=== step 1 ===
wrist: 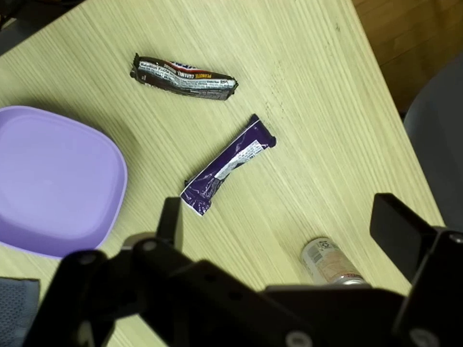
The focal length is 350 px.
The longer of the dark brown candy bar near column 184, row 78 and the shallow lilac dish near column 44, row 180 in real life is the shallow lilac dish.
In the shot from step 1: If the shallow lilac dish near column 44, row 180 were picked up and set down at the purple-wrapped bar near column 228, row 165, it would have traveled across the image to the right.
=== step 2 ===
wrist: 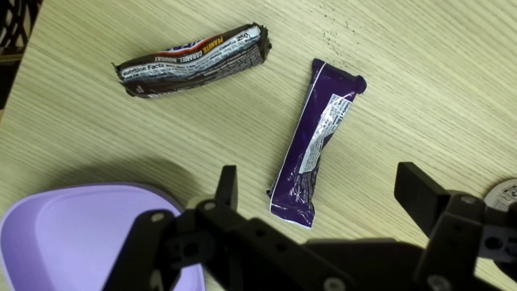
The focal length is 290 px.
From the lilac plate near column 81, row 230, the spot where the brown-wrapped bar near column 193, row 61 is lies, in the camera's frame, 12.9 centimeters right, 15.4 centimeters up and 6.3 centimeters back.
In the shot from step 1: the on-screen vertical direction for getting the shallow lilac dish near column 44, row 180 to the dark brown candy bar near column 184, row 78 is up
